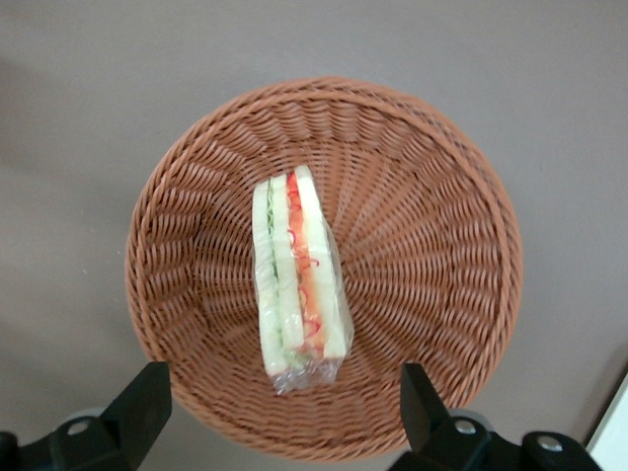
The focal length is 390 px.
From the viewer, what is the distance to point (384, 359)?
34.0cm

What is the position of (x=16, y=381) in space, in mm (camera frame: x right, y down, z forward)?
(-277, 136, 364)

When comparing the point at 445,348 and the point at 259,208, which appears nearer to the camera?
the point at 259,208

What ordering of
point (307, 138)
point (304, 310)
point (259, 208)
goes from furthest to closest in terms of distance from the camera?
point (307, 138) → point (259, 208) → point (304, 310)

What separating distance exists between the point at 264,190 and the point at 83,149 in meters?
0.166

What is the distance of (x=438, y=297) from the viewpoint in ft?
1.078

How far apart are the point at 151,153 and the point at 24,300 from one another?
0.179 m

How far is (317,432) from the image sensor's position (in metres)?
0.320

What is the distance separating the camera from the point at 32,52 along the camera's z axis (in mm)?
321

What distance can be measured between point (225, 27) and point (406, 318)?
0.920 ft

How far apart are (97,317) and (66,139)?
0.515ft

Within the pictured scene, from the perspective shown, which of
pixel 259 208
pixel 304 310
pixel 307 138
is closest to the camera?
pixel 304 310

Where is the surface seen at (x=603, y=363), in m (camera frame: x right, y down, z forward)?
(0.265, 0.117, 0.353)

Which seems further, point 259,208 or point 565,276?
point 565,276

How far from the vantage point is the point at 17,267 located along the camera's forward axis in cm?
34.8

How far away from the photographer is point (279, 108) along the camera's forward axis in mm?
277

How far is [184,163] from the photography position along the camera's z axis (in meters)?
0.279

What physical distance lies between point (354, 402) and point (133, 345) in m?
0.206

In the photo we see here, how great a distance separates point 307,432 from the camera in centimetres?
32.0

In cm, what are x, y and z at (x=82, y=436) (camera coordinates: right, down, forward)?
(-6.0, 5.2, 10.0)

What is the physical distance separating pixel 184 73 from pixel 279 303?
8.26 inches

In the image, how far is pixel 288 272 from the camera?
246mm

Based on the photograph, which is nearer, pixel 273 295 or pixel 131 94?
pixel 273 295
